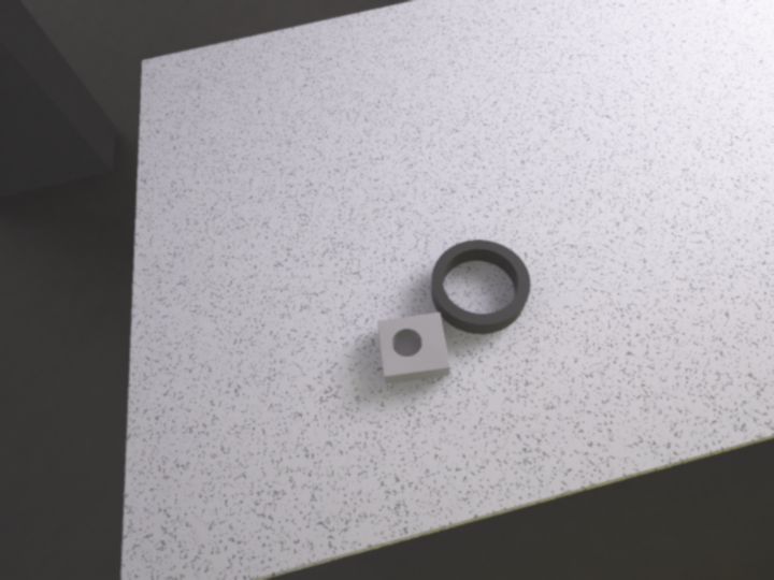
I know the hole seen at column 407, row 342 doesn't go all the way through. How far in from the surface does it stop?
19 mm
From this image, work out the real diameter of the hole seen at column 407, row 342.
29 mm
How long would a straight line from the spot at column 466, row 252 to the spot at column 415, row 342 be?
111 mm
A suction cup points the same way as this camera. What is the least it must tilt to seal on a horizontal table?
29°
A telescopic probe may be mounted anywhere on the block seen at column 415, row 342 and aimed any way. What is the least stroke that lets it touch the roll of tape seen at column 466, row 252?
5 mm
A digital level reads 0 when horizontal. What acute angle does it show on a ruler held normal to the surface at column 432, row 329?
90°
